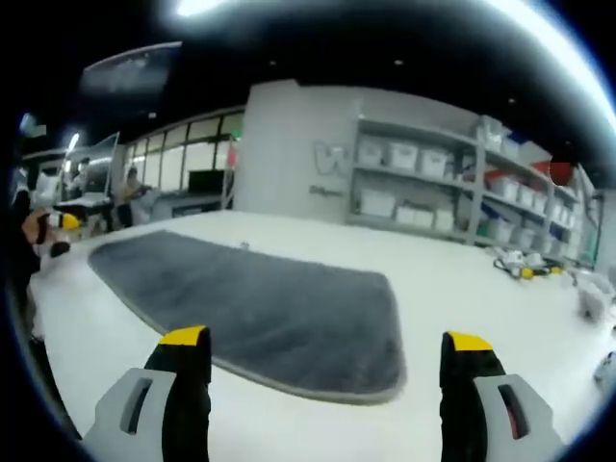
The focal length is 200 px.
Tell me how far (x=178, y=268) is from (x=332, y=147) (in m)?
2.665

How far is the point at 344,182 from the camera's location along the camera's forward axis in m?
2.684

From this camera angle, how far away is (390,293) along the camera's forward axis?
354 millimetres

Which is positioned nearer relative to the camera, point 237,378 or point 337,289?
point 237,378

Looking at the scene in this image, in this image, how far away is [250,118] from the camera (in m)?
2.542

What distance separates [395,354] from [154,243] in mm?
617

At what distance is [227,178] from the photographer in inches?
102.10

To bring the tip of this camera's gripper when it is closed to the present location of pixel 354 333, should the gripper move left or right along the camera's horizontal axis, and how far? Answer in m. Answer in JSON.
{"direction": "right", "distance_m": 0.030}

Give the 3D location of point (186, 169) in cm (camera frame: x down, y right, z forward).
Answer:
(-154.2, -298.3, 356.7)

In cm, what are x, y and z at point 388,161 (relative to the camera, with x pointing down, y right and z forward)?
(-84.7, 71.4, 199.9)

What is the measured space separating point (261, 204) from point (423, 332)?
114.07 inches

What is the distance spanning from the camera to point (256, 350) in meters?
0.186

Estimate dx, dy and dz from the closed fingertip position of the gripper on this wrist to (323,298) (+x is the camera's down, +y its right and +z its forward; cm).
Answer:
(3.9, -0.8, 18.9)

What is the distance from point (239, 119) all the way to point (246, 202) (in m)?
1.851

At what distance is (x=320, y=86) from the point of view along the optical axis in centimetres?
238.9

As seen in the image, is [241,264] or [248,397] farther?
[241,264]

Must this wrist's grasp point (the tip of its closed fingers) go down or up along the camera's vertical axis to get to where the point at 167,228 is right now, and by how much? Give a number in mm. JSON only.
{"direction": "up", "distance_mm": 98}

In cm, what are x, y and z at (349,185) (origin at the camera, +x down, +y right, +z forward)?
(-56.8, 29.0, 205.4)

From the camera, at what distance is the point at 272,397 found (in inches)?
5.24

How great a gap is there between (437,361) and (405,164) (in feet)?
6.792

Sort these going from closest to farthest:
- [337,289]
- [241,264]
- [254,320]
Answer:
[254,320] < [337,289] < [241,264]

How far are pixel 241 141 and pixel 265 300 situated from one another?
3042 millimetres

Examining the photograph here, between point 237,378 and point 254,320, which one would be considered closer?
point 237,378

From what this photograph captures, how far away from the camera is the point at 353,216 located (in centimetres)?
217.7

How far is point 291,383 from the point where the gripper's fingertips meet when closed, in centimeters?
8.8

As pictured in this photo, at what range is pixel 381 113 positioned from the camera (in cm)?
237.0

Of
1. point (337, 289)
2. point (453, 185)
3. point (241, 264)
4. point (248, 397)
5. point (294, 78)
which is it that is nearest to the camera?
point (248, 397)
